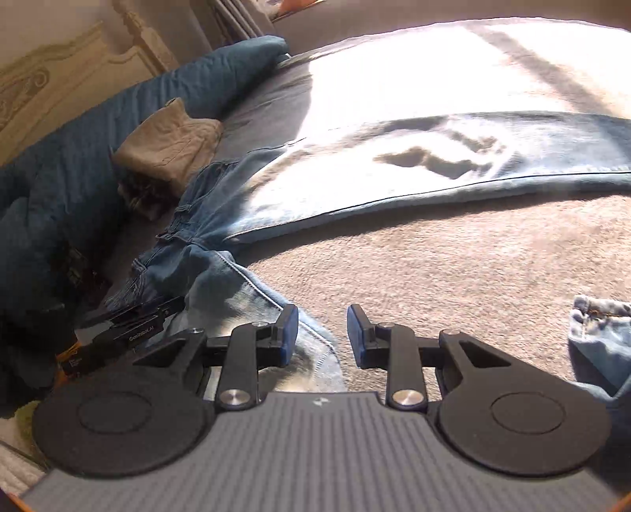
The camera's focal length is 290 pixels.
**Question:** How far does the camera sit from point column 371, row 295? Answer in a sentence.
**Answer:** Point column 371, row 295 has a depth from the camera of 221 millimetres.

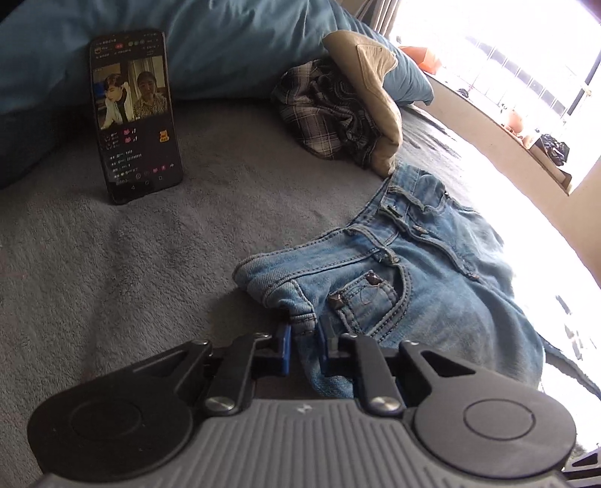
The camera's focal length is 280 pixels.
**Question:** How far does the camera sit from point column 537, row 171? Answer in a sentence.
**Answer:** Point column 537, row 171 has a depth from the camera of 1122 millimetres.

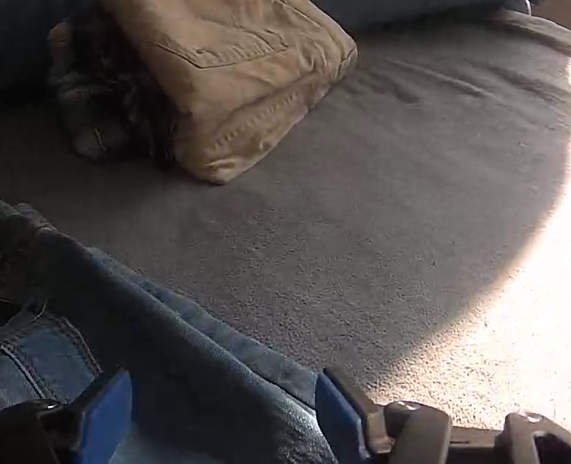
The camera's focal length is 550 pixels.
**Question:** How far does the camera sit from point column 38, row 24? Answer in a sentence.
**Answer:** Point column 38, row 24 has a depth from the camera of 434 millimetres.

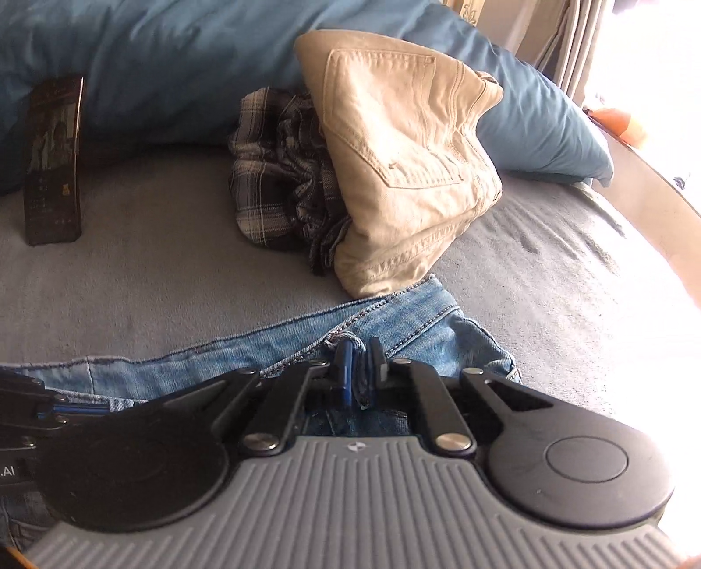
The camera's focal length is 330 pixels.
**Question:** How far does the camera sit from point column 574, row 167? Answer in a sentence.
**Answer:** Point column 574, row 167 has a depth from the camera of 469 millimetres.

